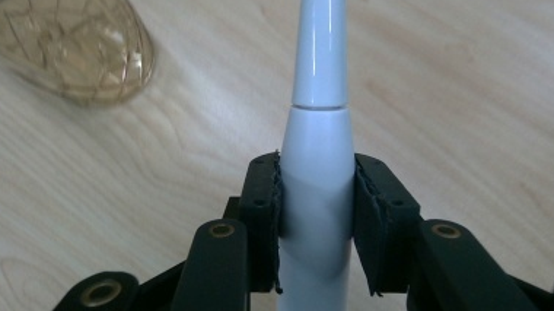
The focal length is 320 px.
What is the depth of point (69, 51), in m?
0.195
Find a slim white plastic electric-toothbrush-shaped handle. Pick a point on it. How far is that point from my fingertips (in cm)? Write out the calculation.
Where the fingertips would meet: at (311, 177), depth: about 11.2 cm
Slim white plastic electric-toothbrush-shaped handle: at (318, 164), depth: about 8.5 cm
Ahead = object depth - fingertip depth = 8.5 - 11.2 = -2.7 cm
Right of the fingertips: about 0.0 cm
Down from the fingertips: about -0.5 cm
Straight-line distance = sqrt(ahead^2 + right^2 + down^2) = sqrt((-2.7)^2 + 0.0^2 + (-0.5)^2) = 2.7 cm
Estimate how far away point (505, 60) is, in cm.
21.7
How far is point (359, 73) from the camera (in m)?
0.214
